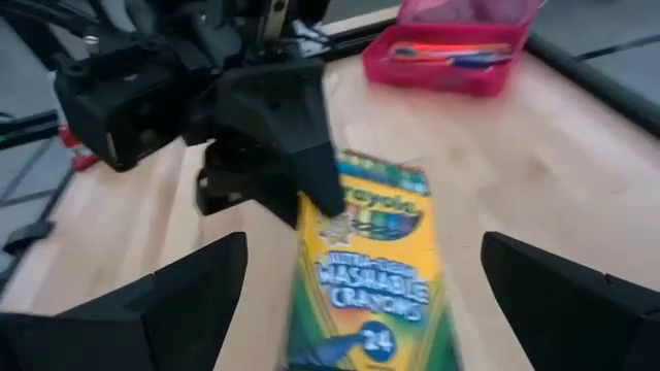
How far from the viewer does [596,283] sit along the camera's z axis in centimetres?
6.9

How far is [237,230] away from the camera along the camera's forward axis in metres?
0.366

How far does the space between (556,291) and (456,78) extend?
42.7cm

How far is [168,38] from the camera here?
0.565ft

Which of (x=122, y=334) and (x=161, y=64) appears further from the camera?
(x=161, y=64)

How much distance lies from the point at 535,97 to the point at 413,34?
23.4 centimetres

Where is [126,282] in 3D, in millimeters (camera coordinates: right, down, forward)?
(-214, 100, 345)

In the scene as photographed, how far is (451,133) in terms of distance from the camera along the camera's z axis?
1.343ft

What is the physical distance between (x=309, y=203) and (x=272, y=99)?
53 millimetres

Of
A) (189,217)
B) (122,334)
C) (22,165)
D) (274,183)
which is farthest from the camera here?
(22,165)

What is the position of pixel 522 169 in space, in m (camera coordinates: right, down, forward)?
(0.199, -0.018, 0.347)

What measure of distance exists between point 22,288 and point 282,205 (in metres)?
0.381

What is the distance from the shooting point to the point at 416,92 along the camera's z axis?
48.5 cm

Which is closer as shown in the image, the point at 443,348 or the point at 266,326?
the point at 443,348

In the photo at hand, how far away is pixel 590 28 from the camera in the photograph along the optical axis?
2.108 metres

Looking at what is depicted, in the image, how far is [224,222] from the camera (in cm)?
37.9

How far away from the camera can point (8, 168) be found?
566 mm

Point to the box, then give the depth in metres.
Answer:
[371,259], 0.144 metres
